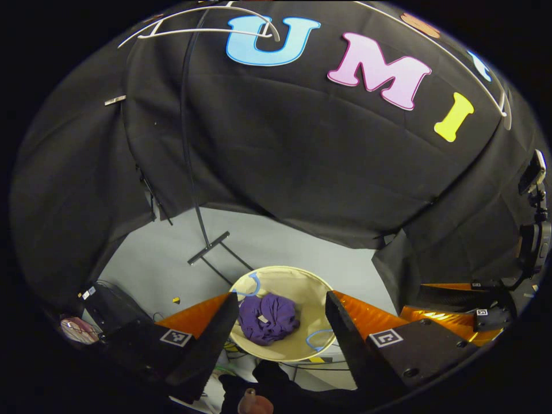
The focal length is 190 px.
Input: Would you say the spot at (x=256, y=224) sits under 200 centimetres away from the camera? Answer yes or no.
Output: Yes
